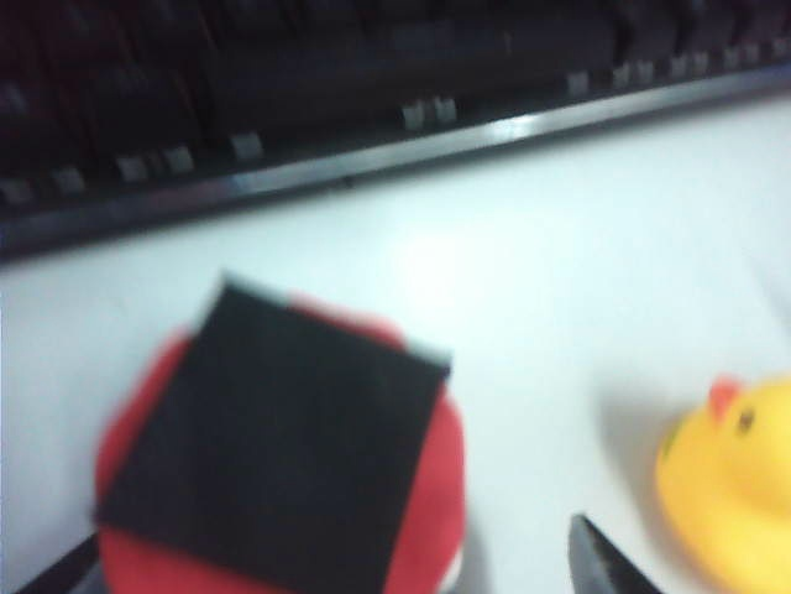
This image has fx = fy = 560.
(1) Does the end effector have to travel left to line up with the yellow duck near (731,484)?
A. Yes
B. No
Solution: B
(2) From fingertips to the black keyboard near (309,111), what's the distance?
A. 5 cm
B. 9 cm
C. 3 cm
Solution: B
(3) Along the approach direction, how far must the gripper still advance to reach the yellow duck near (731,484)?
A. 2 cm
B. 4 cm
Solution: A
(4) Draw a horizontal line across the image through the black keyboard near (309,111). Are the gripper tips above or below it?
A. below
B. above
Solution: A
